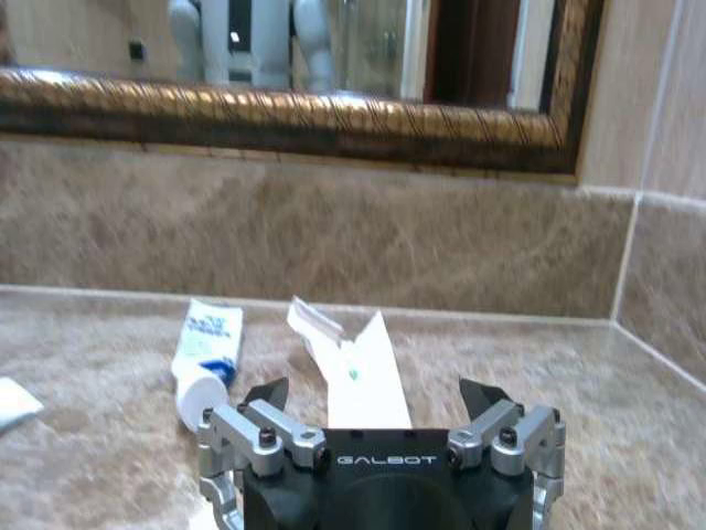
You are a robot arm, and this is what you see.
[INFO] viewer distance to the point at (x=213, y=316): 354 mm.
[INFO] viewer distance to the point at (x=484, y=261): 425 mm.
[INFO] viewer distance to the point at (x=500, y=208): 412 mm.
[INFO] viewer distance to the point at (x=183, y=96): 369 mm.
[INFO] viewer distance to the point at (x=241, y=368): 313 mm.
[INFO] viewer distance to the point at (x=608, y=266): 428 mm.
